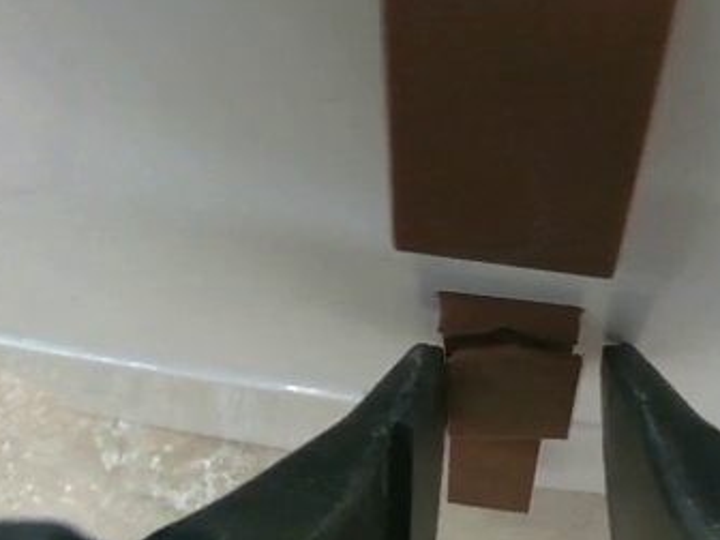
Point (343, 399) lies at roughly 20.1 centimeters from the camera.
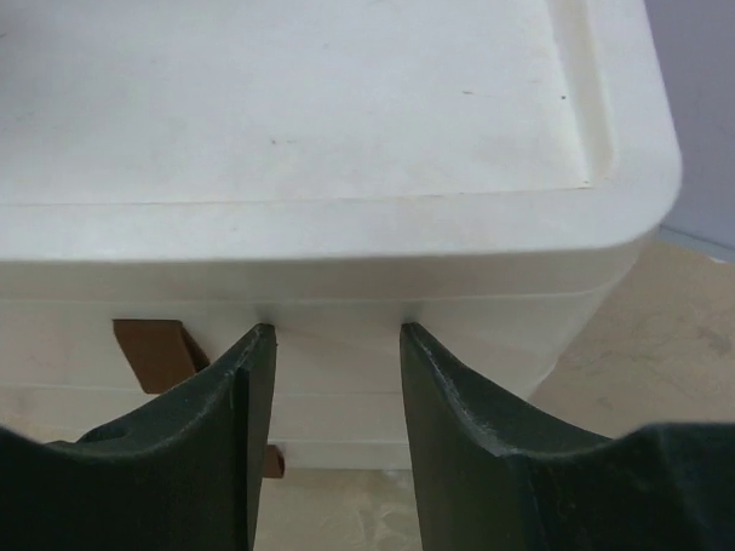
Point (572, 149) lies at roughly 15.5 centimeters from the camera.
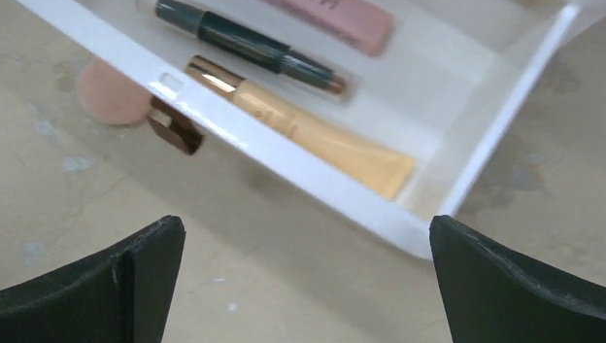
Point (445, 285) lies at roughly 13.4 centimeters from the camera.
